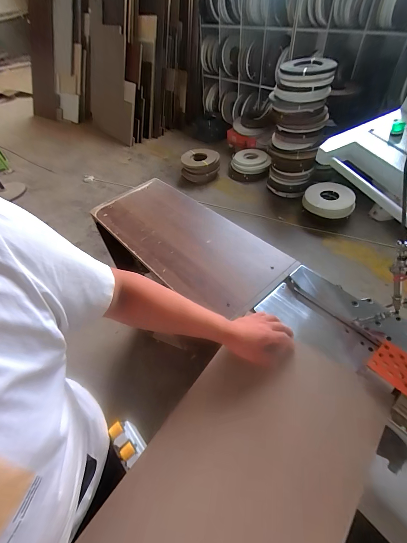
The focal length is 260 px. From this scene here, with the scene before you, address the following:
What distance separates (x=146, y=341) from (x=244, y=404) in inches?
46.02

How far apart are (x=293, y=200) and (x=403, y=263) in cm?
225.1

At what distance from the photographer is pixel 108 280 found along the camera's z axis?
0.377m

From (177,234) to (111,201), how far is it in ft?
1.285

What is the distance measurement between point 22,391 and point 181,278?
23.29 inches

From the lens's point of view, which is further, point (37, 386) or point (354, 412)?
point (354, 412)

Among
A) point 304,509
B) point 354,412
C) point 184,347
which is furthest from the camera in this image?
point 184,347

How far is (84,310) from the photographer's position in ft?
1.090

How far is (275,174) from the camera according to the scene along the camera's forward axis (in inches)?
102.00

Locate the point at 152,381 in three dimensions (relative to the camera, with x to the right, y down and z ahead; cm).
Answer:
(-30.4, 65.5, 153.0)

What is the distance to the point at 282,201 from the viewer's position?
2.620 meters

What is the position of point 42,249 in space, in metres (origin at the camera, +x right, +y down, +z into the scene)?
(-0.160, -0.022, 0.256)

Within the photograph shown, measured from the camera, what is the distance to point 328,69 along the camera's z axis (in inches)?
79.76

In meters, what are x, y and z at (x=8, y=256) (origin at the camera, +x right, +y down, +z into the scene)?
(-0.168, -0.013, 0.221)

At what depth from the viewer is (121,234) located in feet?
3.148

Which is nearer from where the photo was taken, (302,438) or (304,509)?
(304,509)

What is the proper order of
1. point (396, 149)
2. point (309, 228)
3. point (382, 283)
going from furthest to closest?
1. point (309, 228)
2. point (382, 283)
3. point (396, 149)

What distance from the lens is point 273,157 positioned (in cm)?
254.4

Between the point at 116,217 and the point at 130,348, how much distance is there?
905mm

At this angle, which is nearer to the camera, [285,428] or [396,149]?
[285,428]

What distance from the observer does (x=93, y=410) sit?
52.3 cm

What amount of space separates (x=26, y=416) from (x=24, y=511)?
0.084m

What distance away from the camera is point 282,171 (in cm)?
253.9
